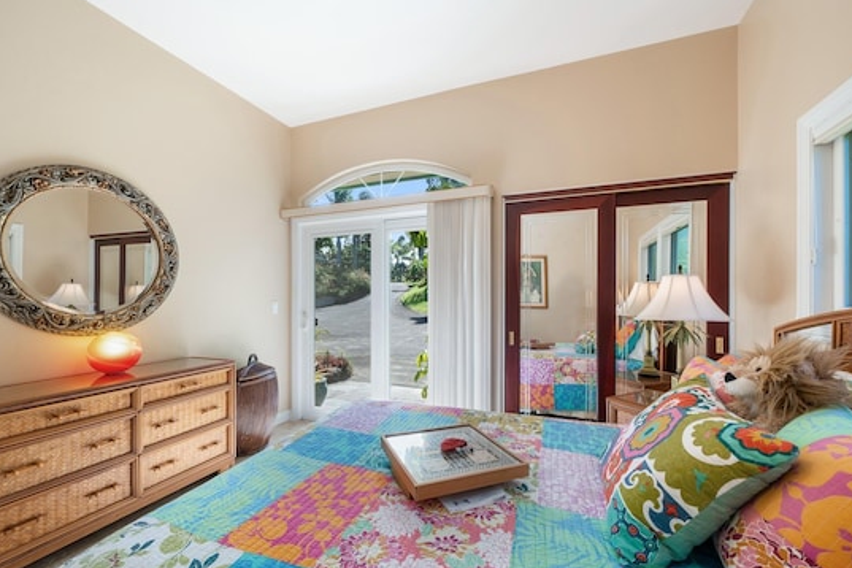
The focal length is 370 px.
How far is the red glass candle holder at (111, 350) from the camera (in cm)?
208.4
